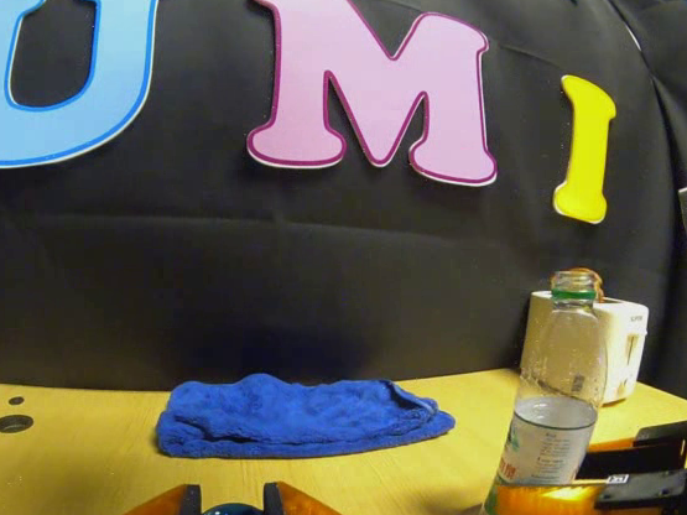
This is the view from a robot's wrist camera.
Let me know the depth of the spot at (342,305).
Looks like 506 millimetres.
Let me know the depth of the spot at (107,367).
Looks like 440 millimetres.
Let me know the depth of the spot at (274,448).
Looks like 353 millimetres.
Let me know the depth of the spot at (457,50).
Looks like 482 millimetres.
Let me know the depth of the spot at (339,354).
Looks like 526 millimetres.
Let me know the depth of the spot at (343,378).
Looks like 539 millimetres.
